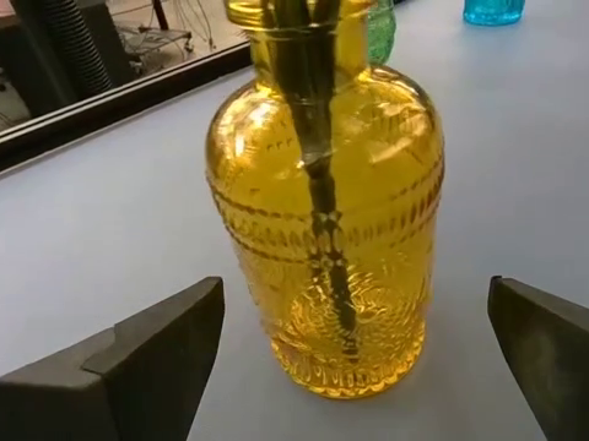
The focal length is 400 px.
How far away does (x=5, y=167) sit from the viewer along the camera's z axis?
31.1cm

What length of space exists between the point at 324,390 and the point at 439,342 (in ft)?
0.17

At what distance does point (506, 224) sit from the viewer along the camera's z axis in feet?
0.63

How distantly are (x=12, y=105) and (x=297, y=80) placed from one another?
10.127 ft

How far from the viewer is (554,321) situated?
7.7 centimetres

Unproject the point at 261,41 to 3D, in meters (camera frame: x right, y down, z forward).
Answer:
(-0.006, -0.034, 0.077)

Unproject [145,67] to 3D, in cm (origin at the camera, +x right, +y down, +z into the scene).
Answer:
(-106.3, -109.4, 292.1)

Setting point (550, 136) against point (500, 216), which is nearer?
point (500, 216)

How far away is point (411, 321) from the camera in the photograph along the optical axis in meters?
0.12

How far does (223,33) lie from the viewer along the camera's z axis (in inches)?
130.52

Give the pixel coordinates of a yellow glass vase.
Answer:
[325, 221]

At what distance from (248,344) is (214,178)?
0.312 feet

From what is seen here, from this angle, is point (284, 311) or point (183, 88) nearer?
point (284, 311)

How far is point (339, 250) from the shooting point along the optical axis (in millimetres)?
91

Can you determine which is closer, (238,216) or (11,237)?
(238,216)

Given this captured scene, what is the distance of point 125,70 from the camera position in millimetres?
2431

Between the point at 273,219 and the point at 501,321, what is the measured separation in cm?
6.4

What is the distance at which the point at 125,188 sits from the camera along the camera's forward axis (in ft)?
0.88
